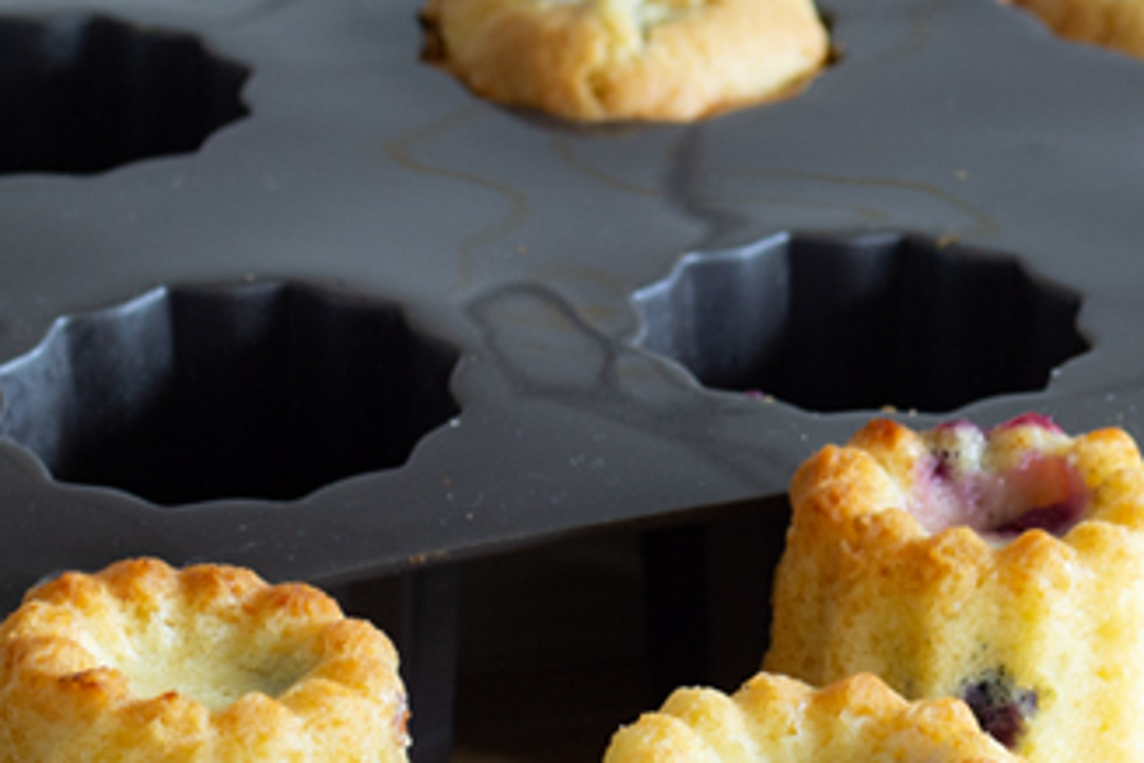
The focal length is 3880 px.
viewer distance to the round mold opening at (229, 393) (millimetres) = 483
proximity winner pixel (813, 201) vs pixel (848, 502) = pixel (848, 502)
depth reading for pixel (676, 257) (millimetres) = 487
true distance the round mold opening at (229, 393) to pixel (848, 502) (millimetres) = 108
